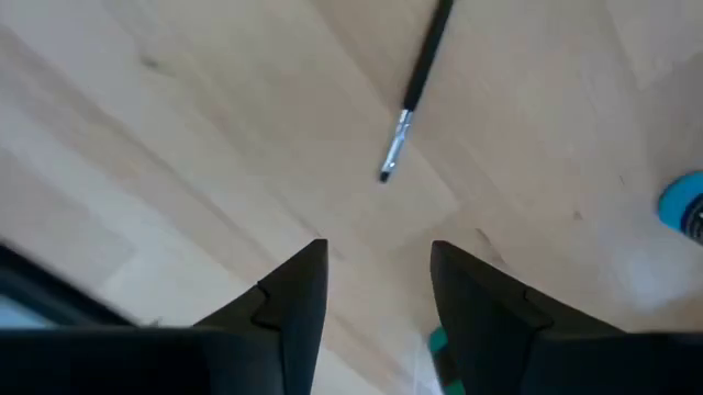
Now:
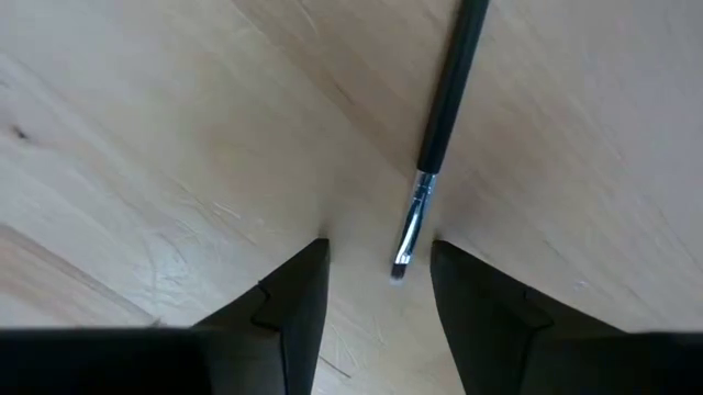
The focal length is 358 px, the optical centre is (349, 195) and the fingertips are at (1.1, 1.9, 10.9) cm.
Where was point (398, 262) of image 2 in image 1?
[384, 170]
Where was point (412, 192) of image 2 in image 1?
[396, 123]
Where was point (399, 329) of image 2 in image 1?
[381, 216]
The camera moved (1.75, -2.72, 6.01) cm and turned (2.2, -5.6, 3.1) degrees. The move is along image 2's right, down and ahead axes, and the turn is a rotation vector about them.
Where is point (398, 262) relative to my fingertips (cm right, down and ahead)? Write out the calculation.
Match in image 1: (384, 170)
Lens distortion: small
Corrected for the turn = (384, 170) rotated by (-2.2, 5.6, -3.1) degrees = (419, 181)
Disparity in y = 181 − 262 = -81 px
Pixels from centre = 181 − 195 = -14 px
Depth = (focal length × move down − pixels from centre × move ahead) / disparity = (358 × (-2.72) − (-14) × 6.01) / (-81) = (-973.76 − (-84.14)) / (-81) = -889.62 / (-81) = 11.0 cm
Right of the camera = (x − centre x) × depth / focal length = (398 − 349) × 11.0 / 358 = 1.5 cm
Down from the camera = (y − centre y) × depth / focal length = (262 − 195) × 11.0 / 358 = 2.1 cm
From the fingertips = (right, down, depth) − fingertips = (1.5, 2.1, 11.0) − (1.1, 1.9, 10.9) = (0.4, 0.2, 0.1) cm
Would closing now pinch that exact spot? yes
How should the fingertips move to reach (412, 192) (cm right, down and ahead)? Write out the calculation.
Match in image 1: (396, 123)
Lens distortion: small
Corrected for the turn = (396, 123) rotated by (-2.2, 5.6, -3.1) degrees = (428, 133)
Disparity in y = 133 − 192 = -59 px
Pixels from centre = 133 − 195 = -62 px
Depth = (focal length × move down − pixels from centre × move ahead) / disparity = (358 × (-2.72) − (-62) × 6.01) / (-59) = (-973.76 − (-372.62)) / (-59) = -601.14 / (-59) = 10.2 cm
Right of the camera = (x − centre x) × depth / focal length = (412 − 349) × 10.2 / 358 = 1.8 cm
Down from the camera = (y − centre y) × depth / focal length = (192 − 195) × 10.2 / 358 = -0.1 cm
From the fingertips = (right, down, depth) − fingertips = (1.8, -0.1, 10.2) − (1.1, 1.9, 10.9) = (0.7, -2.0, -0.7) cm
Would closing now pinch that exact spot? no
